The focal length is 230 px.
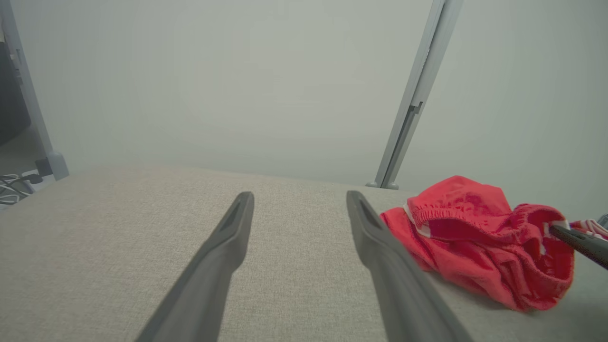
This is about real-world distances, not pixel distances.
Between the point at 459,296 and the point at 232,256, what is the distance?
251mm

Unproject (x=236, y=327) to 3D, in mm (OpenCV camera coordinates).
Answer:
(-51, 122, 178)

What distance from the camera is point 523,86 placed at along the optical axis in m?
0.634

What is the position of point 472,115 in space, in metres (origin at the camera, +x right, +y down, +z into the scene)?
(0.490, -0.150, 0.672)

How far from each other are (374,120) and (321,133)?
0.495 feet

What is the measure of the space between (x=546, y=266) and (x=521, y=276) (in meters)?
0.035

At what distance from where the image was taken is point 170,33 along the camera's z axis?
1.757ft

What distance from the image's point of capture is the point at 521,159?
734 millimetres

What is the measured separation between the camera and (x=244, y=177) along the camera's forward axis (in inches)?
16.16

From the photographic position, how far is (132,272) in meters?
0.206

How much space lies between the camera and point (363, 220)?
0.279 feet

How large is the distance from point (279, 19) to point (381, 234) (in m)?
0.594

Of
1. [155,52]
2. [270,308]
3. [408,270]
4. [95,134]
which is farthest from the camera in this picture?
[95,134]

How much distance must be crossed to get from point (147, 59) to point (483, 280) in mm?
734

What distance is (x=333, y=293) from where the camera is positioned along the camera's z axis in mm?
213

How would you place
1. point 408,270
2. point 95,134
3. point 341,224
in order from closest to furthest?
point 408,270
point 341,224
point 95,134

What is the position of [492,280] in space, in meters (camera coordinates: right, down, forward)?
(0.171, 0.103, 0.207)

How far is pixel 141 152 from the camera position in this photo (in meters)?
0.658

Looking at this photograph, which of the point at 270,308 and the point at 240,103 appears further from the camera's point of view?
the point at 240,103

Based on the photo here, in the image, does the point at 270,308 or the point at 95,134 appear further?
the point at 95,134

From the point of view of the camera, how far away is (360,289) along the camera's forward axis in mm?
221

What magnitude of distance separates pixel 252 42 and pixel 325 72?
191 mm

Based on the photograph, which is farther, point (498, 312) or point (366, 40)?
point (366, 40)
